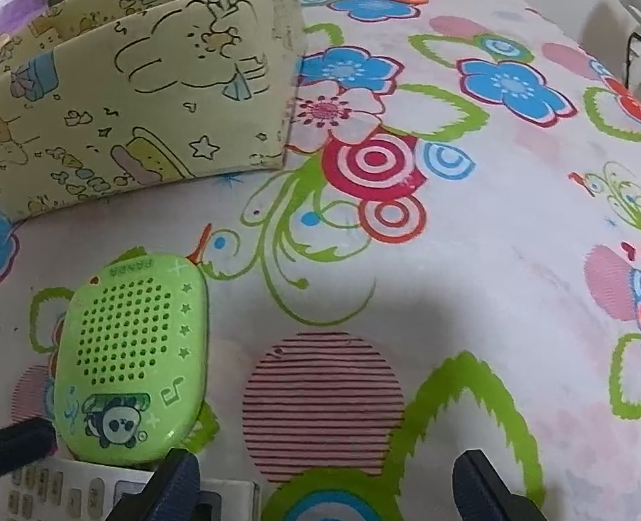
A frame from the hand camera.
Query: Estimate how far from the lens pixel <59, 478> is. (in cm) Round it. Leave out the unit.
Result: 11
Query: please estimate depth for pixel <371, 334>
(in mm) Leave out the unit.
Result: 150
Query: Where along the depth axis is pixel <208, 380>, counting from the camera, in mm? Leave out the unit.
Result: 147
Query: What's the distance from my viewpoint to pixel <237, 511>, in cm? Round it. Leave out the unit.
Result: 10
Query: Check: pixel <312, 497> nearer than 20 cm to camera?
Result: yes
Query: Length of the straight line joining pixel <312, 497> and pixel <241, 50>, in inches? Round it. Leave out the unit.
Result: 7
